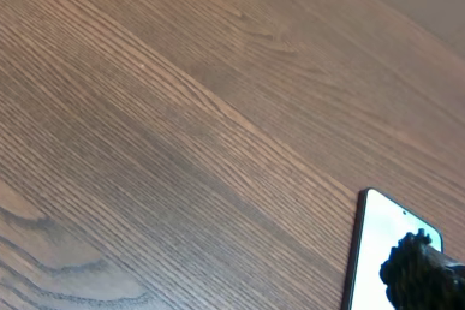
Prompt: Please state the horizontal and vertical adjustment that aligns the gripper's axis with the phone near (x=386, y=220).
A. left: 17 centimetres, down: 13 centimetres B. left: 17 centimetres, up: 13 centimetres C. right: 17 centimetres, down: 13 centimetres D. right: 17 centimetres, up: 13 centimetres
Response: C

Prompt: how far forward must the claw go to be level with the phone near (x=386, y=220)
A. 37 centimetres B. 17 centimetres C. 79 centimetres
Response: B

